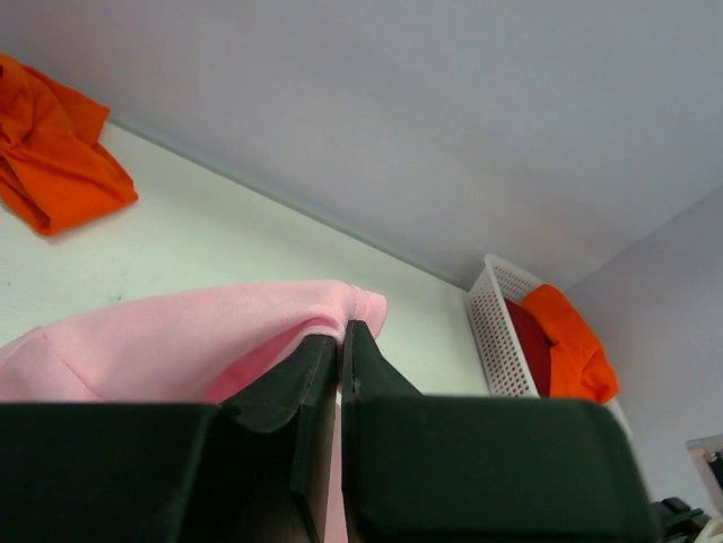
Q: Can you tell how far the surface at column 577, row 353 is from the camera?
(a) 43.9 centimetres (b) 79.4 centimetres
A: b
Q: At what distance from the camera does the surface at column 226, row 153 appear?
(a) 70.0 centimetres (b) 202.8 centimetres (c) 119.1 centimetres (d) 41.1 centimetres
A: a
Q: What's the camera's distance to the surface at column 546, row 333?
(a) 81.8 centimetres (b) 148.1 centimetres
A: a
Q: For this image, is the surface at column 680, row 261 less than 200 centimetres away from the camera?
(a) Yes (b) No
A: a
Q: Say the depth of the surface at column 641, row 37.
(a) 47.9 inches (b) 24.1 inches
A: b
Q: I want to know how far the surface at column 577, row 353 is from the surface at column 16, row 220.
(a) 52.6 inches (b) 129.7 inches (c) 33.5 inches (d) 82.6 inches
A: c
